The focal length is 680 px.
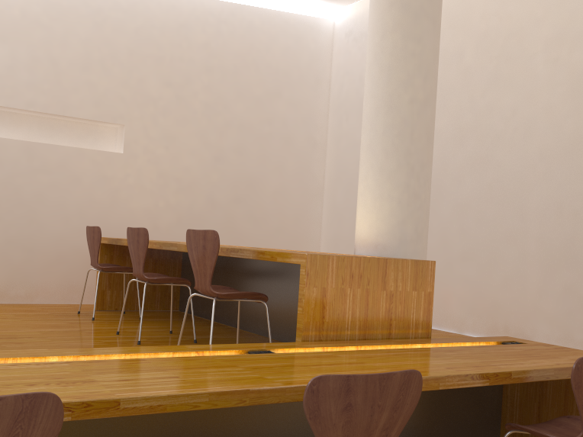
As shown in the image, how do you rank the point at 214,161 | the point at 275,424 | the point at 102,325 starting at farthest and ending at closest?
1. the point at 214,161
2. the point at 102,325
3. the point at 275,424

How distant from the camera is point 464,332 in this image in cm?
548

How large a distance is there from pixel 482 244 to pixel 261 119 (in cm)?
272

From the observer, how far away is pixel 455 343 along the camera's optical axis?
10.4 ft

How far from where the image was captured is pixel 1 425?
129cm

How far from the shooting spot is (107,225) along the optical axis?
6.15 meters

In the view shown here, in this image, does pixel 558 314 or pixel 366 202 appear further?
pixel 558 314

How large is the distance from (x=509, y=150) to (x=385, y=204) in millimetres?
1899

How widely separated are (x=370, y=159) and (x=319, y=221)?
3.50 meters

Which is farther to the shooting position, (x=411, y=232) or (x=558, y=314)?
(x=558, y=314)

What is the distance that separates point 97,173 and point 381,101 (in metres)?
3.19

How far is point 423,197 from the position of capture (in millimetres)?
3846

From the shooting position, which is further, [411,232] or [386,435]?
[411,232]

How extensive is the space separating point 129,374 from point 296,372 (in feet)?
1.74

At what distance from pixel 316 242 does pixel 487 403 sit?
13.2 feet

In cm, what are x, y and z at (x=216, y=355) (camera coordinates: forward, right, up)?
(241, -27, -49)

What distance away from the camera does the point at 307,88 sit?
7.27 meters

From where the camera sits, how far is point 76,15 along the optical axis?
6.02 metres

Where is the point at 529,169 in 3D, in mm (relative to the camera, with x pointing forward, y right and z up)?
(5057, 1784, 366)

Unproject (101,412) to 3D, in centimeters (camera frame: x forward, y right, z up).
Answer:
(168, -47, -48)

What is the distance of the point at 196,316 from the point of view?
222 inches

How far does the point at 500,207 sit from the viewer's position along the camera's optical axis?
527 cm

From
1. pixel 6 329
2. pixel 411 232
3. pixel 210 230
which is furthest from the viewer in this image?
pixel 6 329
